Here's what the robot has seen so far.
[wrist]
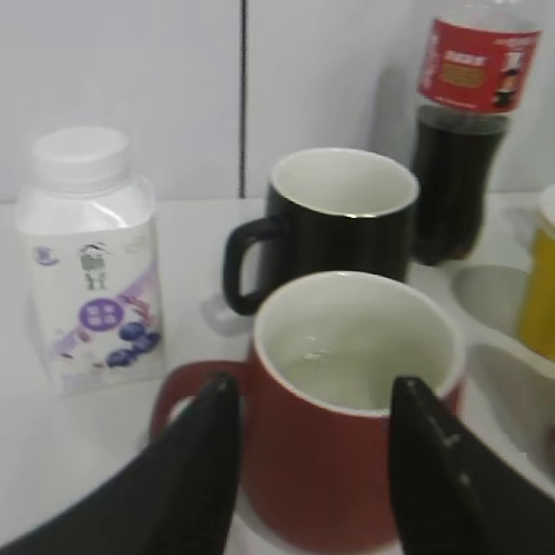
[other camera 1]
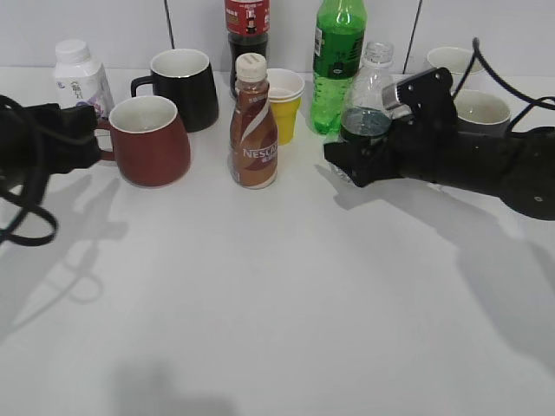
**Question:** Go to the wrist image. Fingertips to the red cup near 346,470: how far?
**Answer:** 2.8 inches

